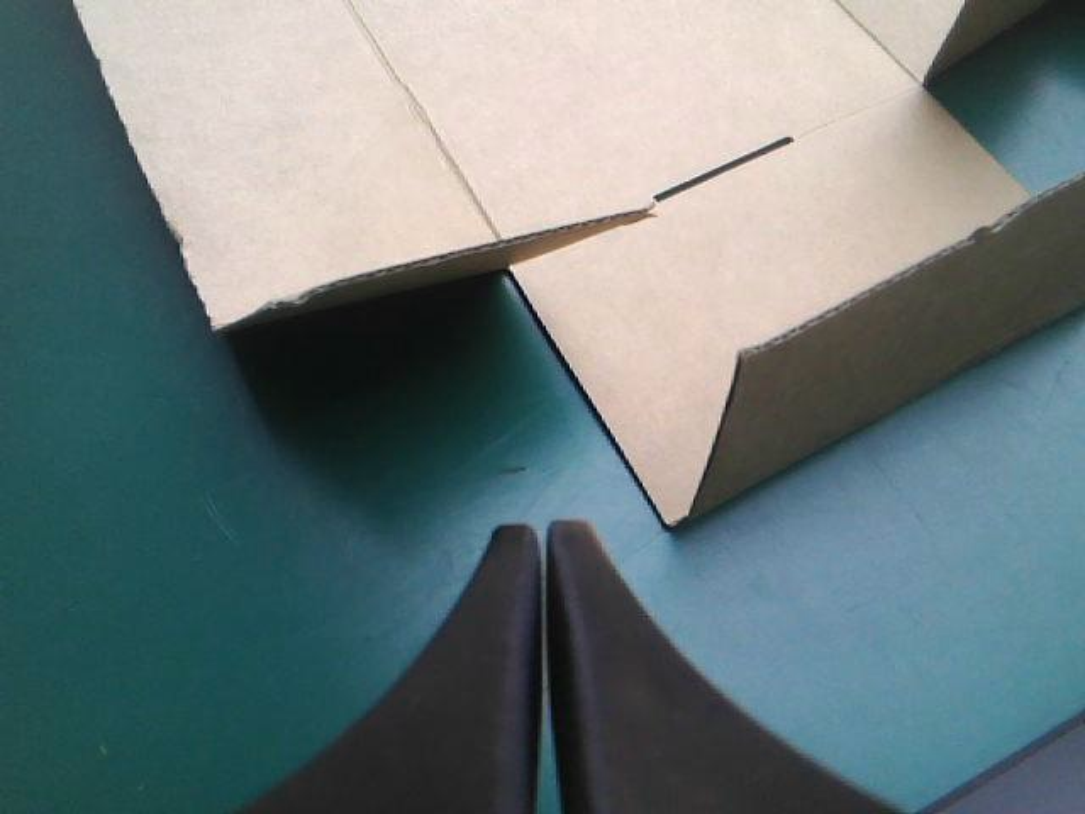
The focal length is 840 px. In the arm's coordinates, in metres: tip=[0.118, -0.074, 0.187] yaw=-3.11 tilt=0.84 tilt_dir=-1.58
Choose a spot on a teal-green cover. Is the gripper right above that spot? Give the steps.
Teal-green cover: at (205, 645)
Going straight down, the gripper lands at: (527, 688)
Error right in the image ≈ -0.087 m
Error up in the image ≈ 0.014 m
Image right, in the arm's axes = (cos(yaw), sin(yaw)) = (cos(-3.11), sin(-3.11)) = (-1.000, -0.032)
Image up, in the arm's axes = (-sin(yaw), cos(yaw)) = (0.032, -1.000)
Move = error right * image right + error up * image up = -0.087 * (-1.000, -0.032) + 0.014 * (0.032, -1.000) = (0.087, -0.011) m
New position = tip + move = (0.118, -0.074) + (0.087, -0.011) = (0.205, -0.085) m
Length of the move = sqrt(0.087^2 + (-0.011)^2) = 0.088 m
Lined up (within 0.02 m)? 0.088 >= 0.02, so no
